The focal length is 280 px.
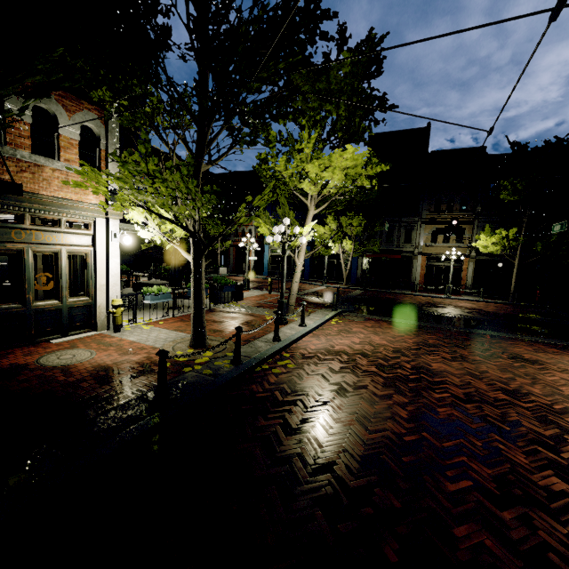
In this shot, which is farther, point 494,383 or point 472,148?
point 472,148

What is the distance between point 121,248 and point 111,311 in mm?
24179

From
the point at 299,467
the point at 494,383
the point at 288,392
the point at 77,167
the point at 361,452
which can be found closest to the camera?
the point at 299,467

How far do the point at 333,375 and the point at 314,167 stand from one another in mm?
6697

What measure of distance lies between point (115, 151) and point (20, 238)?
12.0ft

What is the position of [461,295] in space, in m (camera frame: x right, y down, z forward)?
(14.18, 0.89, 22.75)

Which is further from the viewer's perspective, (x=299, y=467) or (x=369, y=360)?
(x=369, y=360)

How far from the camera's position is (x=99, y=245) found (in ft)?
25.6

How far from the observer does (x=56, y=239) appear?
23.1 ft

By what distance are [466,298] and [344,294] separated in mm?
9202

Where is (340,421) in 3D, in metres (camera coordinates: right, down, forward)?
(0.89, 2.17, 4.49)

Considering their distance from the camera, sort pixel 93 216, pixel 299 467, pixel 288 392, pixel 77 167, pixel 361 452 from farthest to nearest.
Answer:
1. pixel 93 216
2. pixel 77 167
3. pixel 288 392
4. pixel 361 452
5. pixel 299 467

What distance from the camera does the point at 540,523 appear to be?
2.89 metres

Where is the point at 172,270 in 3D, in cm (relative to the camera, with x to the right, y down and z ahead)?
(-447, -55, 1139)

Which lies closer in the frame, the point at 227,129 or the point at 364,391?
the point at 364,391

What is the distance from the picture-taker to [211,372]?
5.64 metres

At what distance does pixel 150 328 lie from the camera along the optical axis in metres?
8.63

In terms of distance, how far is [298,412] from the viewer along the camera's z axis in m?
4.68

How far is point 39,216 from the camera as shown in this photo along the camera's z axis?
21.9 feet

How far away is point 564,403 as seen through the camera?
18.2 ft

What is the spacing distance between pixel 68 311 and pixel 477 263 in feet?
91.3

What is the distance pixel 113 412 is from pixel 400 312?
13267mm

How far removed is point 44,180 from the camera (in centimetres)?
655
